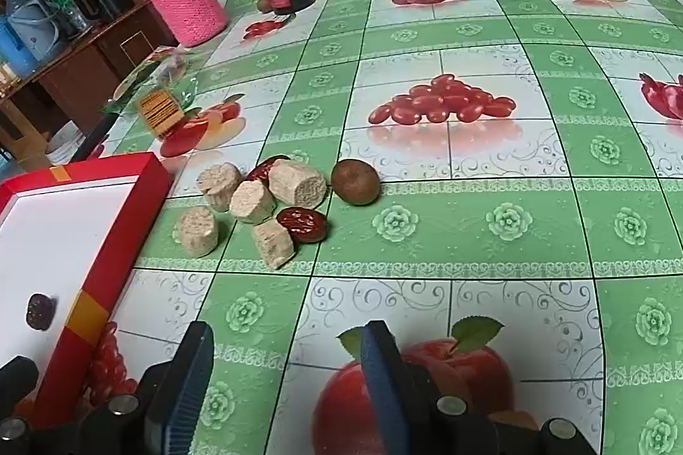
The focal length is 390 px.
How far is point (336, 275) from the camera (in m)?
0.185
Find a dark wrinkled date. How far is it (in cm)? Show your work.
Position in the image: (308, 226)
Edge pixels: (282, 225), (326, 225)
Size in the image = 326 - 282 = 44 px
Real size ≈ 2.2 cm
Depth = focal length × real size / size in the image = 390 × 2.2 / 44 = 19.5 cm
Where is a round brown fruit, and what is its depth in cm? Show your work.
Position in the image: (354, 180)
Edge pixels: (330, 182), (380, 182)
Size in the image = 380 - 330 = 50 px
Real size ≈ 2.5 cm
Depth = focal length × real size / size in the image = 390 × 2.5 / 50 = 19.5 cm
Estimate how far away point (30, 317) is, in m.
0.226
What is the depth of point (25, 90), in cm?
164.1
